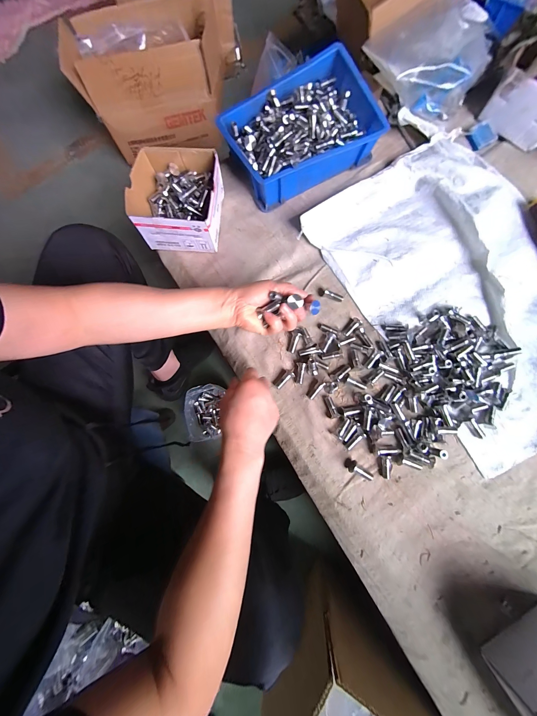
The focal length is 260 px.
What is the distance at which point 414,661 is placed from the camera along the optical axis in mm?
360

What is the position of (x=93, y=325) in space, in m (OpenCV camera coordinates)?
(-0.209, -0.039, 0.308)

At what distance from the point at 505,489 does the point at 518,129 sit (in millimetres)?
669

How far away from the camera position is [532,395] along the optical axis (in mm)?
410

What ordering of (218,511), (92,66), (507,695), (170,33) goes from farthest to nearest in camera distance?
(170,33) > (92,66) > (507,695) > (218,511)

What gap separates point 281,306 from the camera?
341mm

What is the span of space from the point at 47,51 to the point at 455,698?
7.442 feet

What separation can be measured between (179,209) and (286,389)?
0.372 m

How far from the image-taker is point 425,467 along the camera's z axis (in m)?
0.395

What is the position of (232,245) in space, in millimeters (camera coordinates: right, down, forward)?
(-69, -214, 490)

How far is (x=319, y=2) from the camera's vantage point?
1040 millimetres

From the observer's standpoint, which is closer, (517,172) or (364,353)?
(364,353)

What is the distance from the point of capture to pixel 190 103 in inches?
31.35

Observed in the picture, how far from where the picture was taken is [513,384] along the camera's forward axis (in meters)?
0.409

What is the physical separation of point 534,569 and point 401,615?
199 millimetres

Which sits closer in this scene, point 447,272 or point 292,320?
point 292,320

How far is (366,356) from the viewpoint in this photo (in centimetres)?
43.3

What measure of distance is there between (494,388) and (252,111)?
0.636 metres

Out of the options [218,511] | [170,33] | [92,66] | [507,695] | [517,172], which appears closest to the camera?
[218,511]

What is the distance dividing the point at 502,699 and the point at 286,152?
824mm

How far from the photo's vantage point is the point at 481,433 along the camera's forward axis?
1.302 ft

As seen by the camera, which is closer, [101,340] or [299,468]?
[101,340]

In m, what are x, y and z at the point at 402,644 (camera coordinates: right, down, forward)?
(0.190, 0.407, 0.364)
